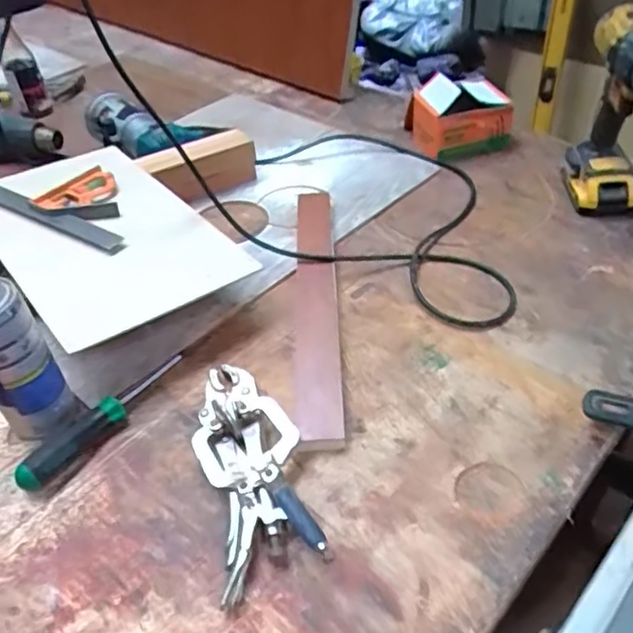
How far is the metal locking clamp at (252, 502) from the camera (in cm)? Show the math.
Opposite edges: (208, 373), (245, 581)
Physical size across the view ≈ 19.4 cm
Size in the image = √((245 - 208)² + (581 - 373)²) = 211 px
Focal length ≈ 620 px
Depth = focal length · physical size / size in the image = 620 · 19.4 / 211 = 57.0 cm
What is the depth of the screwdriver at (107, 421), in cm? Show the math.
Opposite edges: (17, 485), (182, 354)
Physical size across the view ≈ 21.0 cm
Size in the image = √((182 - 17)² + (485 - 354)²) = 211 px
Depth = focal length · physical size / size in the image = 620 · 21.0 / 211 = 61.7 cm
